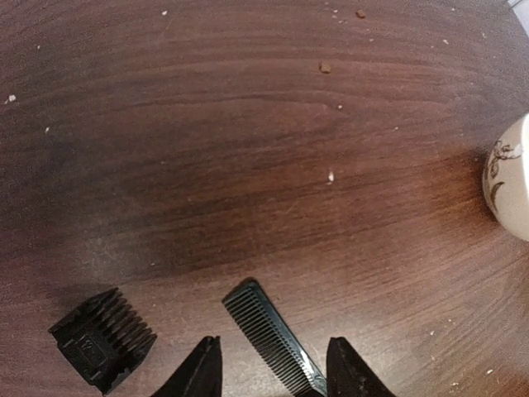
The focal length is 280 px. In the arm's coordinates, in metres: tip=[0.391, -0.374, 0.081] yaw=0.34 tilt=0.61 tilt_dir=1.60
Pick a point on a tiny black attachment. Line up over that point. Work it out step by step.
Tiny black attachment: pixel (103, 339)
Spot straight below the gripper: (250, 311)
Error right in the image ≈ -0.090 m
Error up in the image ≈ -0.020 m
Image right, in the arm's axes = (cos(yaw), sin(yaw)) = (cos(0.34), sin(0.34)) = (0.943, 0.333)
Image up, in the arm's axes = (-sin(yaw), cos(yaw)) = (-0.333, 0.943)
Move = error right * image right + error up * image up = -0.090 * (0.943, 0.333) + (-0.020) * (-0.333, 0.943) = (-0.078, -0.049) m
Target = tip + move = (0.391, -0.374) + (-0.078, -0.049) = (0.313, -0.423) m
Length of the move = sqrt((-0.078)^2 + (-0.049)^2) = 0.092 m
Already lined up (within 0.02 m)? 0.092 >= 0.02, so no
